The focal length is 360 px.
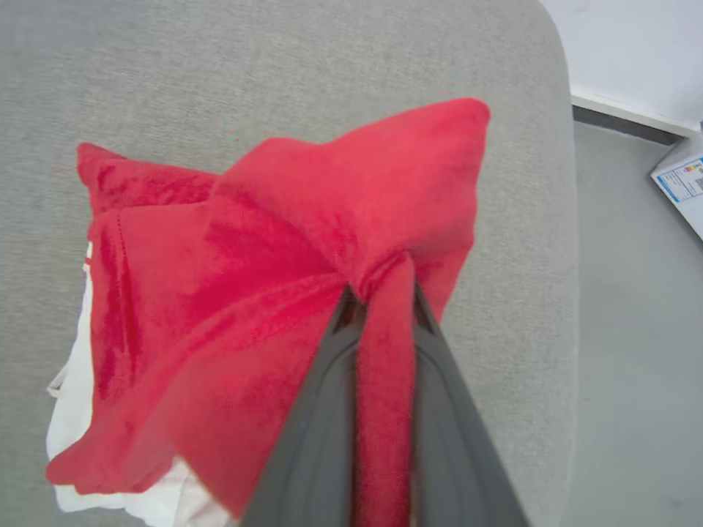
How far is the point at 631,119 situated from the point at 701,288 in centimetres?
41.6

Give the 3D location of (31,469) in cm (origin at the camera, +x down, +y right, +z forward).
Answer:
(11.0, -17.0, 19.3)

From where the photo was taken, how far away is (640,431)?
2.160 feet

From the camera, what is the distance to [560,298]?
253 millimetres

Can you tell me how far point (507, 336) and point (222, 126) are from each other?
0.234 metres

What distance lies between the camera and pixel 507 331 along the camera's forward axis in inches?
9.51

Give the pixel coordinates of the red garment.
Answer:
[262,241]

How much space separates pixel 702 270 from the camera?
0.745 meters

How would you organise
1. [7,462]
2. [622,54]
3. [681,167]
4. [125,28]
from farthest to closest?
[681,167], [622,54], [125,28], [7,462]

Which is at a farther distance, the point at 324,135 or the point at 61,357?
the point at 324,135

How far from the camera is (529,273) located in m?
0.252

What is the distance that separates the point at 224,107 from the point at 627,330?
0.814 m

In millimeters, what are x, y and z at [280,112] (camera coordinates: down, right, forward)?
(-102, -48, 242)

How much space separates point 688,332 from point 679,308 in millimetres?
56

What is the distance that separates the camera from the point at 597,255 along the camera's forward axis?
0.701 m

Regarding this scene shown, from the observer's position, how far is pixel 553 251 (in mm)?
260

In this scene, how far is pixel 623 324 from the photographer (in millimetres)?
680
